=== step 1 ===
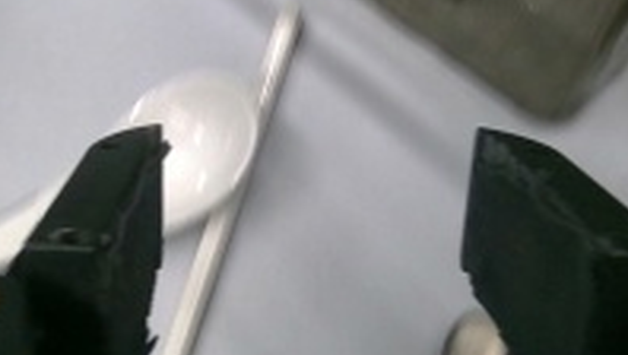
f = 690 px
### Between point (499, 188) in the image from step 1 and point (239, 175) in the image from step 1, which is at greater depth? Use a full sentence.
For point (499, 188) in the image from step 1 versus point (239, 175) in the image from step 1, the deeper object is point (239, 175) in the image from step 1.

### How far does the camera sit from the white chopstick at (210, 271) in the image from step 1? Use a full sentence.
The white chopstick at (210, 271) in the image from step 1 lies at roughly 19.1 centimetres from the camera.

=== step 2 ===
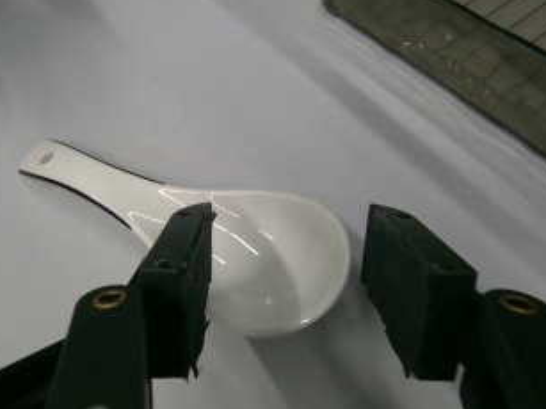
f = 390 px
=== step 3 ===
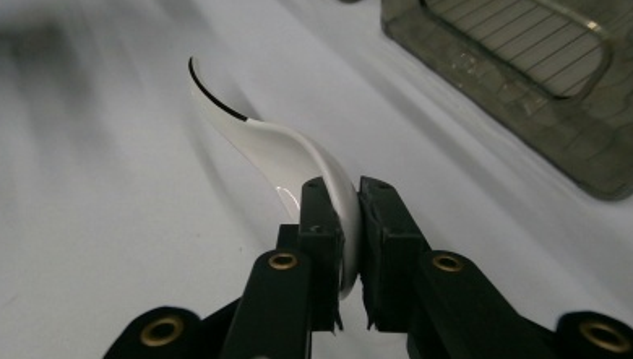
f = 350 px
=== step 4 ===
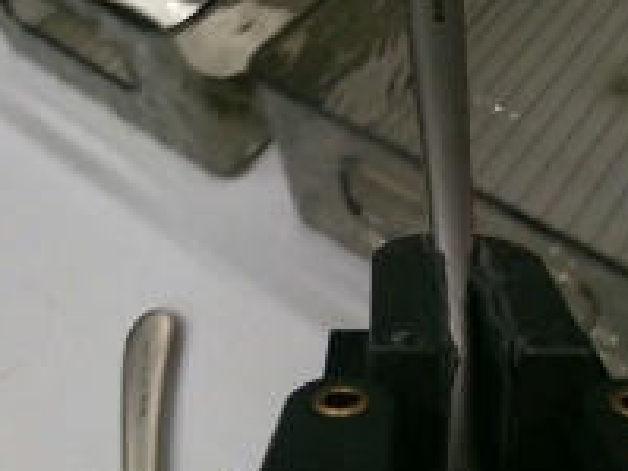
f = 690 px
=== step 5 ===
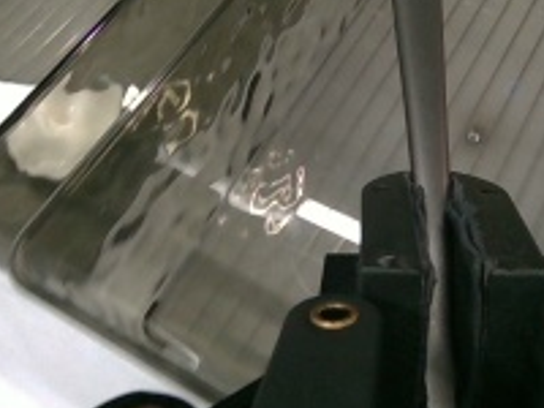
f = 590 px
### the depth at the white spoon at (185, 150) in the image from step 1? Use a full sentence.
The camera is separated from the white spoon at (185, 150) in the image from step 1 by 19.4 centimetres.

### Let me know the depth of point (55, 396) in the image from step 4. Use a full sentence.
The distance between the camera and point (55, 396) in the image from step 4 comes out to 23.8 centimetres.

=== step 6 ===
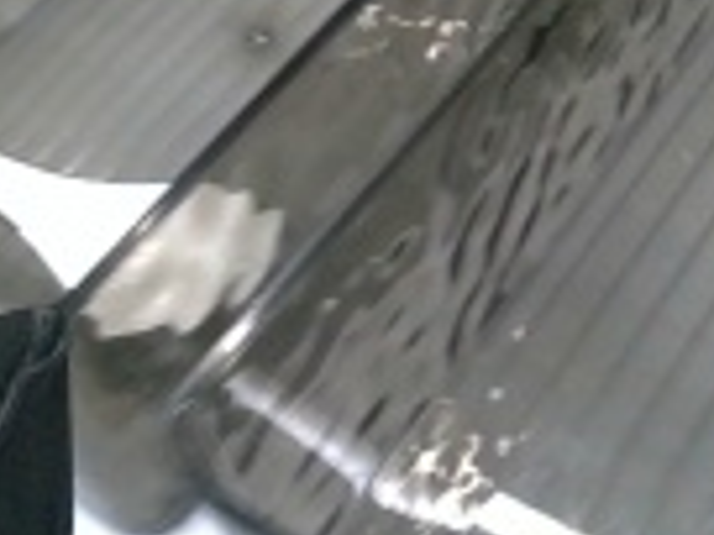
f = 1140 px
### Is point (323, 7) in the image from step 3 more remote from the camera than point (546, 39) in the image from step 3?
Yes.

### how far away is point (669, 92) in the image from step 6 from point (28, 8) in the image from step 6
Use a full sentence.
A straight line from point (28, 8) in the image from step 6 to point (669, 92) in the image from step 6 would be 18.7 centimetres long.

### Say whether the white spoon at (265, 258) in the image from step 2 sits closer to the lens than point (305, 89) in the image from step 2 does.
Yes.

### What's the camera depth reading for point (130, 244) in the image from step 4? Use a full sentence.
The distance from the camera to point (130, 244) in the image from step 4 is 26.8 centimetres.

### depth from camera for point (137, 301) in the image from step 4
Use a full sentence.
The depth of point (137, 301) in the image from step 4 is 25.3 centimetres.

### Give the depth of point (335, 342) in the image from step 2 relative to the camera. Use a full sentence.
From where the picture was taken, point (335, 342) in the image from step 2 is about 10.9 centimetres away.

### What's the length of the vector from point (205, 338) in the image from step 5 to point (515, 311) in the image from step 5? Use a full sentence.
The Euclidean distance from point (205, 338) in the image from step 5 to point (515, 311) in the image from step 5 measures 15.3 centimetres.

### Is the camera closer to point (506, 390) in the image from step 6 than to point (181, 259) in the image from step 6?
No.

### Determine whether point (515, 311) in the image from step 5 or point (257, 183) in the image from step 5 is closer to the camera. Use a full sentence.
Between point (515, 311) in the image from step 5 and point (257, 183) in the image from step 5, the one closer to the camera is point (515, 311) in the image from step 5.

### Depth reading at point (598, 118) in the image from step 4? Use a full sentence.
The camera is separated from point (598, 118) in the image from step 4 by 26.8 centimetres.

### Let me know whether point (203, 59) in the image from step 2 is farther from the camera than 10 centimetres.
Yes.

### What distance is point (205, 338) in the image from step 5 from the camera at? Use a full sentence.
The scene depth at point (205, 338) in the image from step 5 is 21.4 centimetres.

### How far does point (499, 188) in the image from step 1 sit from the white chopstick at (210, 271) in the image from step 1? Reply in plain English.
Straight-line distance, the white chopstick at (210, 271) in the image from step 1 to point (499, 188) in the image from step 1: 11.2 centimetres.

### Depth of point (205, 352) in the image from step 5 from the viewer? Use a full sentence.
The distance from the camera to point (205, 352) in the image from step 5 is 21.2 centimetres.

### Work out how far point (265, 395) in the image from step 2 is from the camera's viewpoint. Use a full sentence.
Point (265, 395) in the image from step 2 is at a depth of 10.4 centimetres.

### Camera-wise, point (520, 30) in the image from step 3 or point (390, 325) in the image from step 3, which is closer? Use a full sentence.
Of point (520, 30) in the image from step 3 and point (390, 325) in the image from step 3, the camera is closer to point (390, 325) in the image from step 3.

